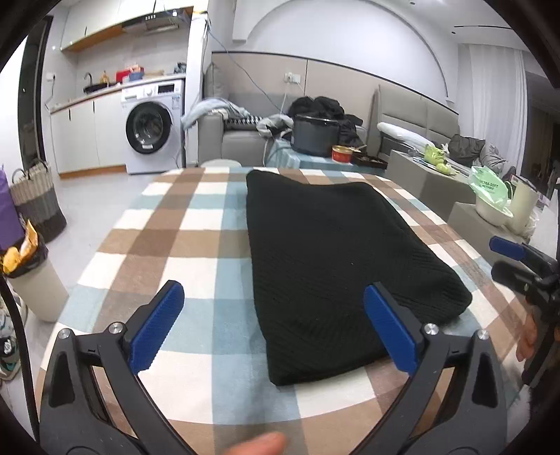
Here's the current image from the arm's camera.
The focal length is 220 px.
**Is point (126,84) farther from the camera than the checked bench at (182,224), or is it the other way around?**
point (126,84)

